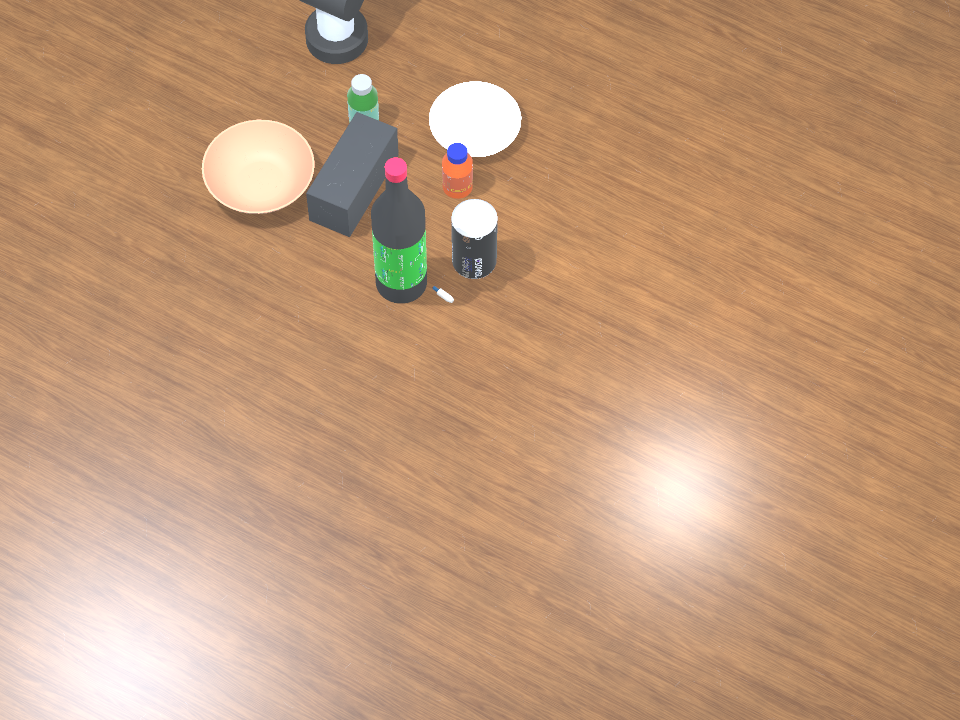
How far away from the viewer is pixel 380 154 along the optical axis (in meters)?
3.368

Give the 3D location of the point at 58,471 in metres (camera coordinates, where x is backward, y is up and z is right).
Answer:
(-3.195, -0.157, -0.592)

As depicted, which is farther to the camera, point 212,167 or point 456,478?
point 212,167

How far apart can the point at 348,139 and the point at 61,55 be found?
0.509 metres

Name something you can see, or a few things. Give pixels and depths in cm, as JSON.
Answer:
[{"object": "bottle", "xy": [457, 171], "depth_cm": 336.2}]

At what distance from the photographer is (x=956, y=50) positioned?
3560 millimetres

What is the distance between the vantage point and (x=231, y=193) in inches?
134.47

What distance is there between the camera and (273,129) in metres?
3.439

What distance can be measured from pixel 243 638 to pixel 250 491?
22.1 centimetres

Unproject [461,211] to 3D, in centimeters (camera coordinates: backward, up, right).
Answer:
(-326.5, 21.3, -2.7)

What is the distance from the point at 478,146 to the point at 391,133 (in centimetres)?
15.1

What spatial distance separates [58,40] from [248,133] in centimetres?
36.8

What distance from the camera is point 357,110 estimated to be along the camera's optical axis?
342.2 centimetres

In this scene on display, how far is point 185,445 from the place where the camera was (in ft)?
10.551

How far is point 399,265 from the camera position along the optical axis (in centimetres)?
323.8

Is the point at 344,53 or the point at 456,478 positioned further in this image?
the point at 344,53

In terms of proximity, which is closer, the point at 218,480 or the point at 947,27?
the point at 218,480

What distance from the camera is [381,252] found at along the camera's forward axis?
322.4cm
